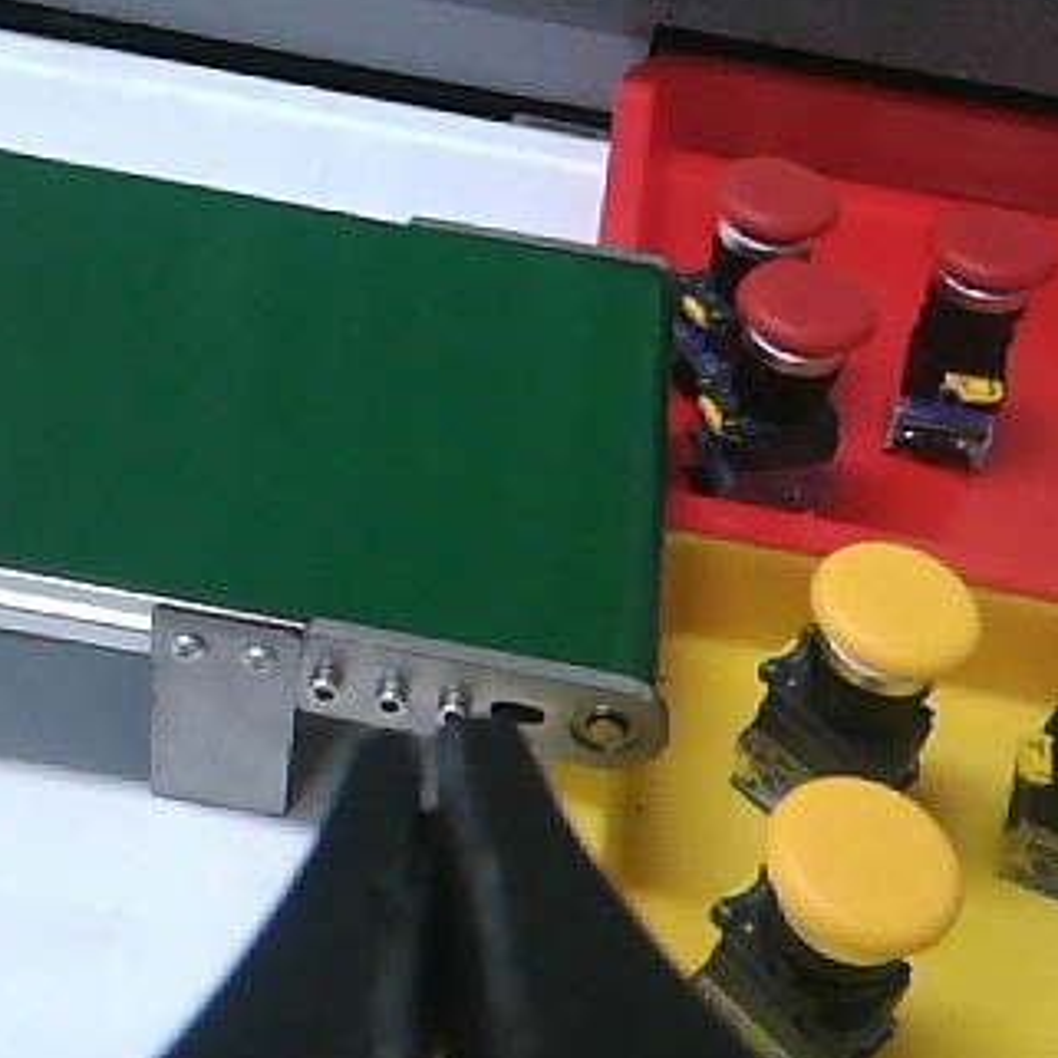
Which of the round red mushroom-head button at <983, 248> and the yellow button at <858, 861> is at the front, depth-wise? the yellow button
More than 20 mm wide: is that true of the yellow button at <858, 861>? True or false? true
